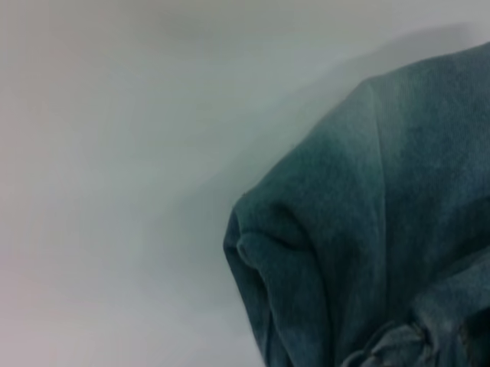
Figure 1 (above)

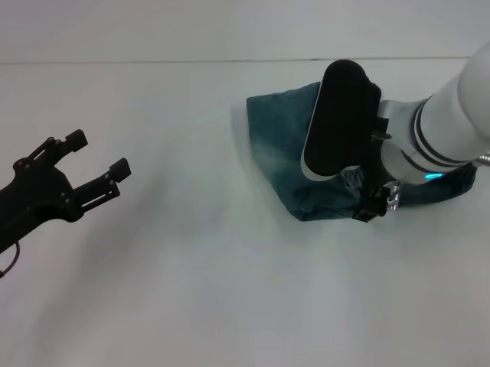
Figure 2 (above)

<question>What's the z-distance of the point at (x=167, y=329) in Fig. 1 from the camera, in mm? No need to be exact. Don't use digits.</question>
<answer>two hundred three millimetres</answer>
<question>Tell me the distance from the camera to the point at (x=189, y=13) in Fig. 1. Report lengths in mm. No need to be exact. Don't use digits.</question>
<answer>two hundred thirty-two millimetres</answer>
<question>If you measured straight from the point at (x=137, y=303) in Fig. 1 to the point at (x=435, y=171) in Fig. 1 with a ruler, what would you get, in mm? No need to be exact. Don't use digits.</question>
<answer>one hundred fifty-seven millimetres</answer>
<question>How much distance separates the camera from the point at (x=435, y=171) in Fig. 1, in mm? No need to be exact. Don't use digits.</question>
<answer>two hundred thirty-five millimetres</answer>
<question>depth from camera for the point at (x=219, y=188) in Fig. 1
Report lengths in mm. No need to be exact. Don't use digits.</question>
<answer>two hundred twenty-two millimetres</answer>
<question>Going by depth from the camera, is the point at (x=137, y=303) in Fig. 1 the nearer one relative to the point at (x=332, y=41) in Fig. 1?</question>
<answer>yes</answer>
